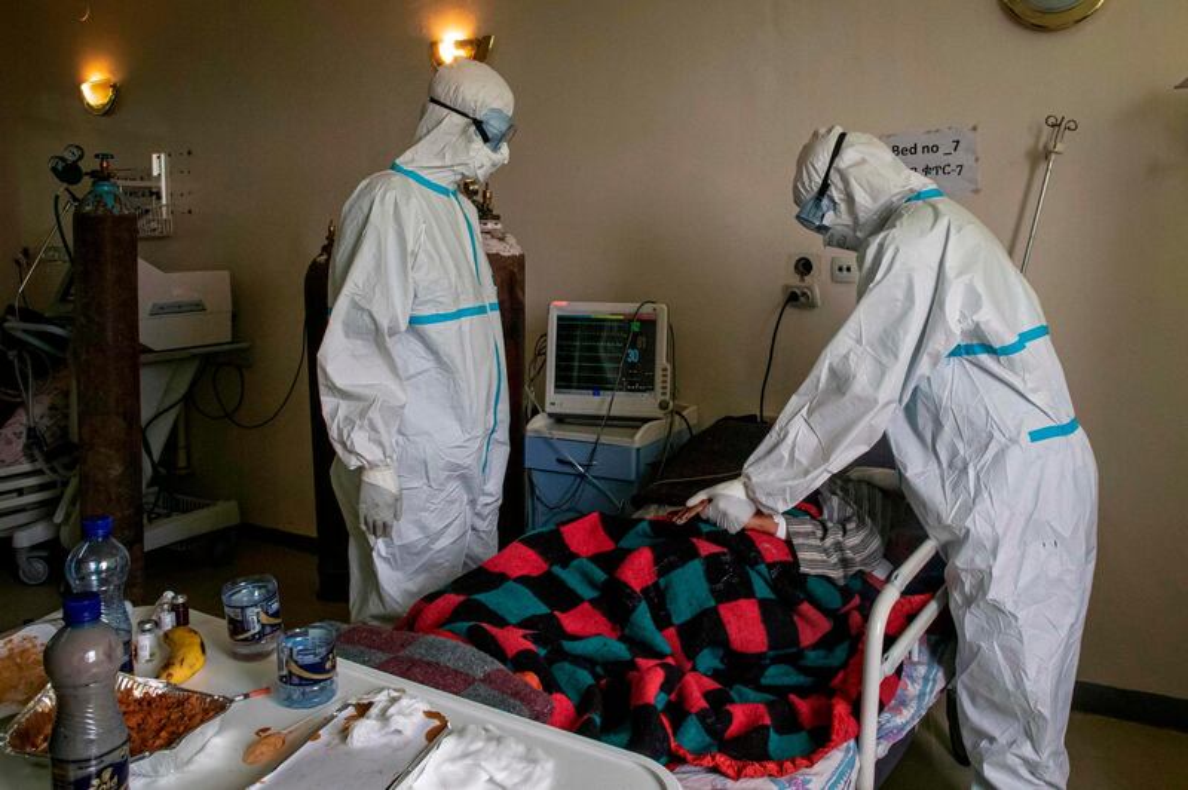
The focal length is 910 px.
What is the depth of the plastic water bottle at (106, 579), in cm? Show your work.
Edges: (94, 516), (129, 672)
True size: about 21.1 cm
Apparent size = sqrt((129 - 94)^2 + (672 - 516)^2) = 160 px
Depth = focal length * true size / apparent size = 910 * 21.1 / 160 = 120.0 cm
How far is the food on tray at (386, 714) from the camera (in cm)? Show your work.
Edges: (345, 721), (428, 707)
True size: about 9.4 cm
Apparent size = sqrt((428 - 345)^2 + (721 - 707)^2) = 84 px
Depth = focal length * true size / apparent size = 910 * 9.4 / 84 = 101.8 cm
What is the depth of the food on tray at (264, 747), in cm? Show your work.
Edges: (277, 730), (252, 766)
True size: about 4.8 cm
Apparent size = sqrt((277 - 252)^2 + (766 - 730)^2) = 44 px
Depth = focal length * true size / apparent size = 910 * 4.8 / 44 = 99.3 cm
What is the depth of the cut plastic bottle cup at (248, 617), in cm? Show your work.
Edges: (253, 575), (252, 659)
True size: about 11.3 cm
Apparent size = sqrt((253 - 252)^2 + (659 - 575)^2) = 84 px
Depth = focal length * true size / apparent size = 910 * 11.3 / 84 = 122.4 cm
